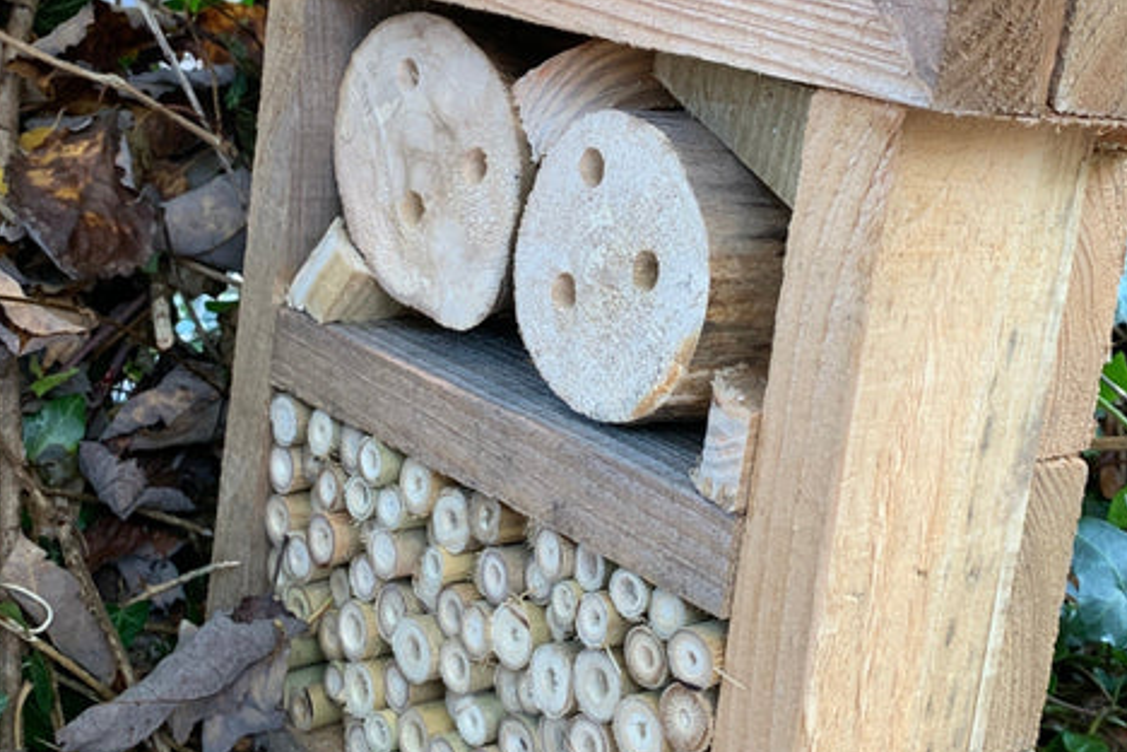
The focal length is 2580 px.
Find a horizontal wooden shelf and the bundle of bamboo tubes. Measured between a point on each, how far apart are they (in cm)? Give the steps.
Horizontal wooden shelf: at (518, 444), depth ~ 65.5 cm
Bundle of bamboo tubes: at (502, 685), depth ~ 67.7 cm
Gap across the image ~ 6.6 cm
Depth gap = 67.7 - 65.5 = 2.2 cm
Distance = sqrt(gap across the image**2 + depth gap**2) = sqrt(6.6**2 + 2.2**2) = 7.0 cm
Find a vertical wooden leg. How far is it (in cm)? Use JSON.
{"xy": [280, 232], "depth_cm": 74.2}
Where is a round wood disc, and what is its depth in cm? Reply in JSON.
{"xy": [432, 167], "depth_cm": 69.6}
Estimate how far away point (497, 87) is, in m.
0.67
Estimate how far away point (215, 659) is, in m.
0.73
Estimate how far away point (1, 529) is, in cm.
74.9
